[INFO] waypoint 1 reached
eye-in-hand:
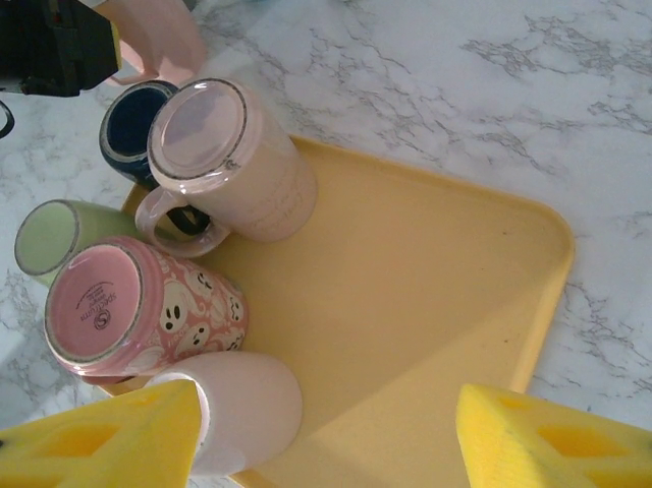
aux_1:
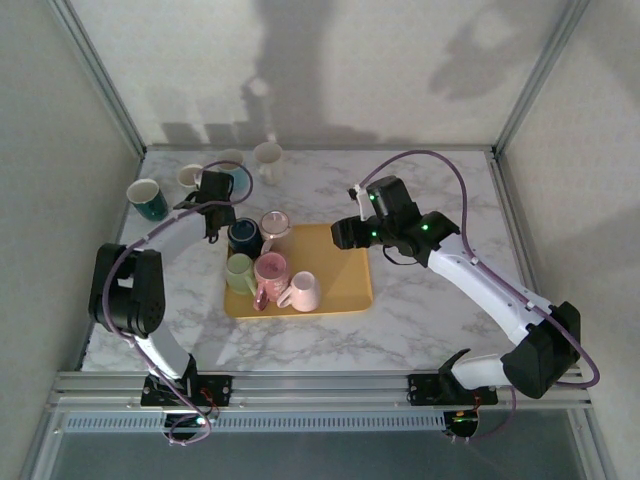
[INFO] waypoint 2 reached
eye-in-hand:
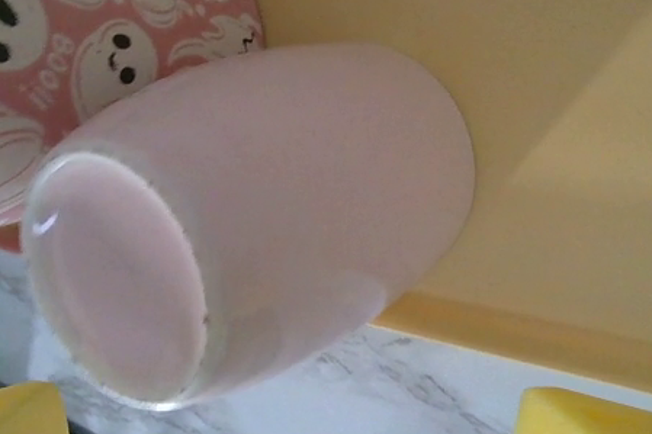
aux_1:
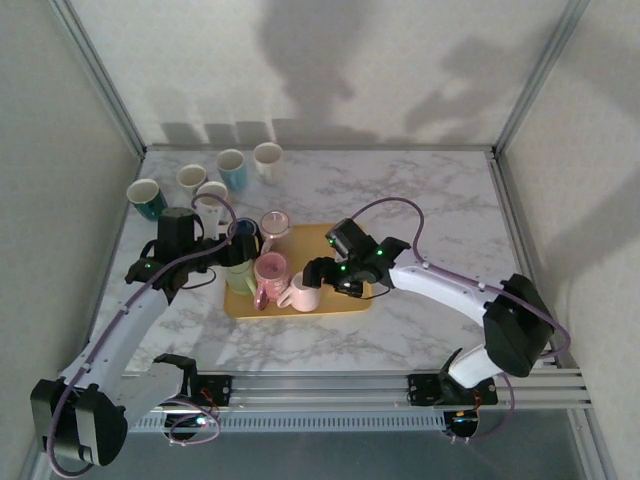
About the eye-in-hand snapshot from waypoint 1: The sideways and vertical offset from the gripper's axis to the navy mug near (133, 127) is 16 cm to the left and 3 cm up.
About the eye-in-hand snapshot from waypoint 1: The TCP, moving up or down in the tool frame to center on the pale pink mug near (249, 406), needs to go 11 cm down.
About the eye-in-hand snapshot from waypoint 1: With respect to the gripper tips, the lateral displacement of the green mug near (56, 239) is 19 cm to the left.
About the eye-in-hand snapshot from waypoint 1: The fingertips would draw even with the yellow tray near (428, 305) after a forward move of 18 cm.
